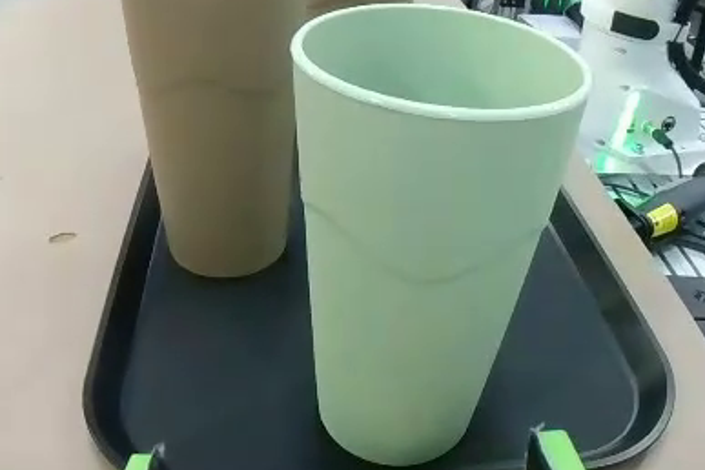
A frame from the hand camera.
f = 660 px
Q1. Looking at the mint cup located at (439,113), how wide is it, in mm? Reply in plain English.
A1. The true width of the mint cup located at (439,113) is 70 mm.

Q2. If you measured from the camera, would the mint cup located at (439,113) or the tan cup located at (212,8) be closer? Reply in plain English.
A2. Weighing the mint cup located at (439,113) against the tan cup located at (212,8) for camera distance, the nearer is the mint cup.

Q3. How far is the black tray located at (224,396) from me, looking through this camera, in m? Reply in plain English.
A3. The black tray located at (224,396) has a depth from the camera of 0.275 m.

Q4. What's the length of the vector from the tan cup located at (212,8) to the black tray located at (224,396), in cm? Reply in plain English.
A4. From the tan cup located at (212,8) to the black tray located at (224,396) it is 16.0 cm.

